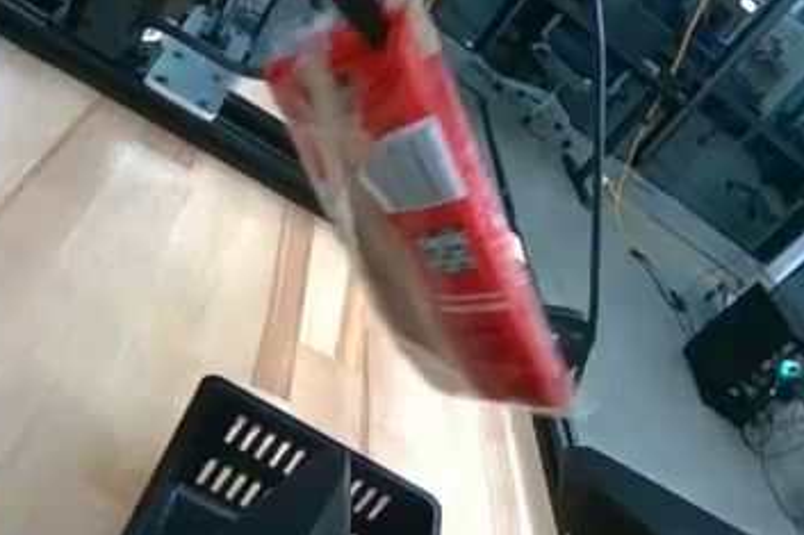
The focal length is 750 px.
[INFO] the basket at pixel x=240, y=445 fingertip range: 20.7 cm.
[INFO] the red popcorn bag at pixel x=367, y=99 in-plane fingertip correction: Left: 2.3 cm, then up: 5.2 cm.
[INFO] remaining gripper advance to the red popcorn bag at pixel x=367, y=99: 16.7 cm.
